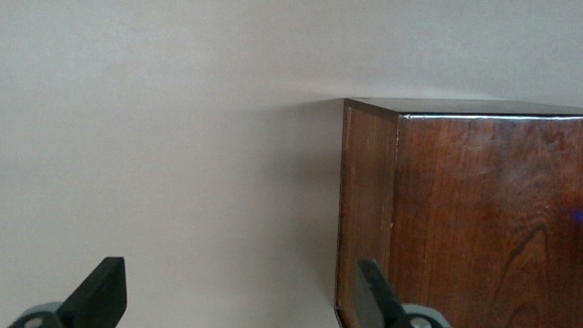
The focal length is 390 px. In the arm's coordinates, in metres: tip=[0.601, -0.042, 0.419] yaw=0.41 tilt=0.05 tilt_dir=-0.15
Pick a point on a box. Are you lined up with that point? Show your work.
Box: pixel (472, 227)
Where the gripper would land: (245, 140)
Gap right in the image ≈ 0.233 m
Gap up in the image ≈ -0.065 m
Image right, in the arm's axes = (cos(yaw), sin(yaw)) = (cos(0.41), sin(0.41)) = (0.917, 0.399)
Image up, in the arm's axes = (-sin(yaw), cos(yaw)) = (-0.399, 0.917)
Move = gap right × image right + gap up × image up = 0.233 × (0.917, 0.399) + (-0.065) × (-0.399, 0.917) = (0.240, 0.033) m
Goal = tip + move = (0.601, -0.042) + (0.240, 0.033) = (0.841, -0.009) m
Distance to move = √(0.240² + 0.033²) = 0.242 m
Lined up (within 0.02 m)? 0.242 ≥ 0.02, so no
